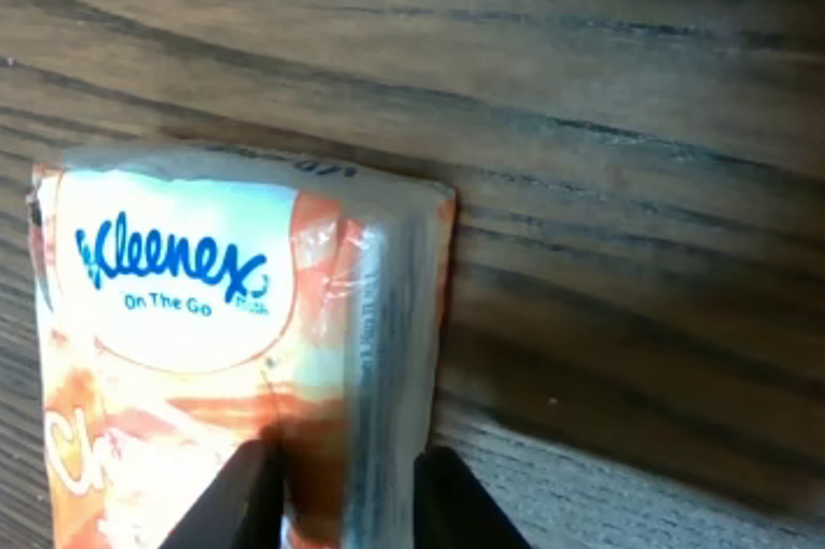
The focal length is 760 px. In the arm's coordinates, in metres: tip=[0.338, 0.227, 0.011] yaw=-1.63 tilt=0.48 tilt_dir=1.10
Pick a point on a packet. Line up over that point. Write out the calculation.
Packet: at (245, 264)
Going straight down, the gripper lands at: (352, 483)
Gap right in the picture ~ -0.011 m
Gap up in the picture ~ 0.029 m
Picture right, in the arm's axes = (cos(yaw), sin(yaw)) = (cos(-1.63), sin(-1.63)) = (-0.059, -0.998)
Picture up, in the arm's axes = (-sin(yaw), cos(yaw)) = (0.998, -0.059)
Move = gap right * picture right + gap up * picture up = -0.011 * (-0.059, -0.998) + 0.029 * (0.998, -0.059) = (0.030, 0.009) m
Target = tip + move = (0.338, 0.227) + (0.030, 0.009) = (0.368, 0.236) m
Distance to move = sqrt(0.030**2 + 0.009**2) = 0.031 m
Already lined up (within 0.02 m)? 0.031 >= 0.02, so no
